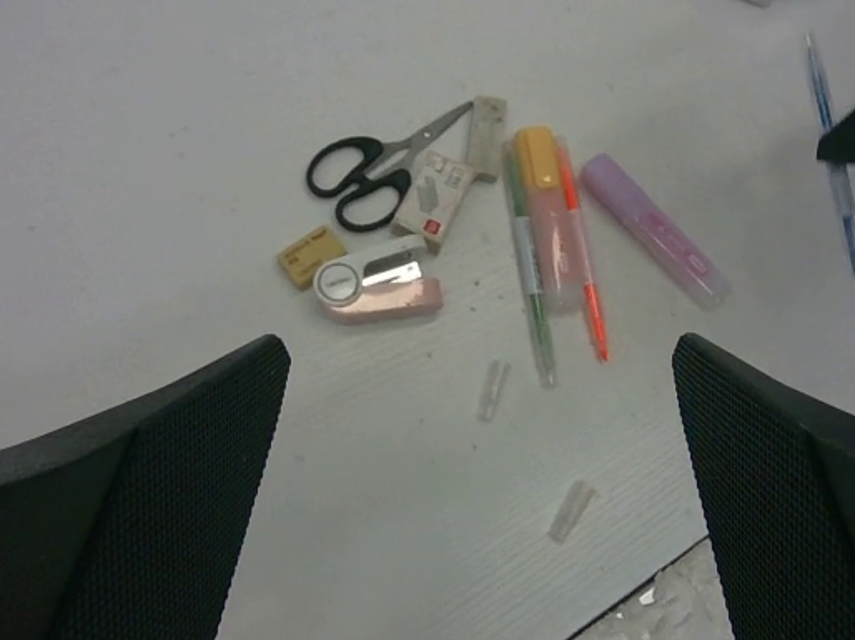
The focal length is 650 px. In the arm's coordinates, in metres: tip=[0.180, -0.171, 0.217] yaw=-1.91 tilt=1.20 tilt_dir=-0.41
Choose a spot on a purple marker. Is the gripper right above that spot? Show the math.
Purple marker: pixel (652, 228)
Spot straight below the gripper: (420, 451)
Offset right in the picture: about 0.134 m
Offset up in the picture: about 0.131 m
Picture right, in the arm's axes = (cos(yaw), sin(yaw)) = (cos(-1.91), sin(-1.91)) = (-0.333, -0.943)
Picture up, in the arm's axes = (-sin(yaw), cos(yaw)) = (0.943, -0.333)
Move = offset right * picture right + offset up * picture up = 0.134 * (-0.333, -0.943) + 0.131 * (0.943, -0.333) = (0.079, -0.170) m
Goal = tip + move = (0.180, -0.171) + (0.079, -0.170) = (0.259, -0.341) m
Distance to move = sqrt(0.079^2 + (-0.170)^2) = 0.187 m
Lined up (within 0.02 m)? 0.187 >= 0.02, so no
